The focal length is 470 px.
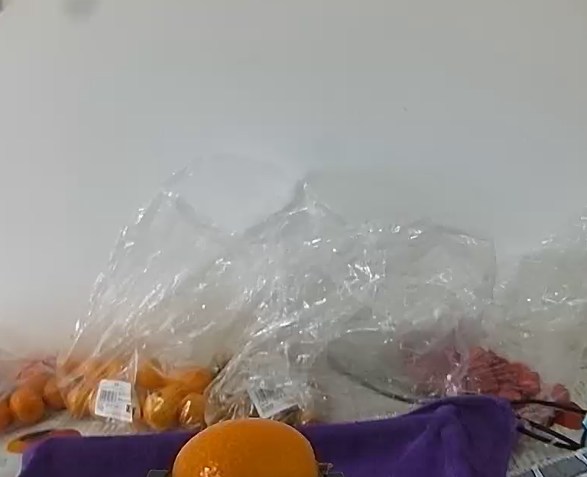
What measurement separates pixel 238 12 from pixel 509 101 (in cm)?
28.7

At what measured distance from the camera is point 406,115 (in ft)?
1.515

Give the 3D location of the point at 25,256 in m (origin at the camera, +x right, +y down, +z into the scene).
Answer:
(-0.313, 0.006, 0.494)

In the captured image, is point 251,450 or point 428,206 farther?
point 428,206

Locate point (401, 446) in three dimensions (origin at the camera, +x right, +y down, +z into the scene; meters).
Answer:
(0.082, 0.146, 0.312)

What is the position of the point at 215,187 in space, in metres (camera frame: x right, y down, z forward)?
(-0.078, -0.054, 0.478)

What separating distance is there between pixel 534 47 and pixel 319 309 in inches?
14.88

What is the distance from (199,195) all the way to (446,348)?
0.929 feet

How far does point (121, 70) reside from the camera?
45.5 cm

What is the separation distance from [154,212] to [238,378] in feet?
0.523

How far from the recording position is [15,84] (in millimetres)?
456

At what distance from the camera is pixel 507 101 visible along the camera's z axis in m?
0.455

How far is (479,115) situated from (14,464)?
57.8 centimetres

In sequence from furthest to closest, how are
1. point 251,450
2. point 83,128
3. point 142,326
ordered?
point 83,128 > point 142,326 > point 251,450

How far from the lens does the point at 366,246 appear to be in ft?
0.953

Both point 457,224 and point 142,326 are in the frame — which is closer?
point 142,326

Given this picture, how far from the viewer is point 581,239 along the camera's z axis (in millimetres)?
400

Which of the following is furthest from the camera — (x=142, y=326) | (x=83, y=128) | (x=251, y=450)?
(x=83, y=128)

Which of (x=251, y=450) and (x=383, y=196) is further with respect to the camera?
(x=383, y=196)

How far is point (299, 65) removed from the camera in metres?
0.454

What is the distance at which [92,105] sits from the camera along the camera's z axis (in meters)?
0.462

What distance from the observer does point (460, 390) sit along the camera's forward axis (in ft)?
1.167

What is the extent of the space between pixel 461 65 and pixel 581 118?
0.152 m
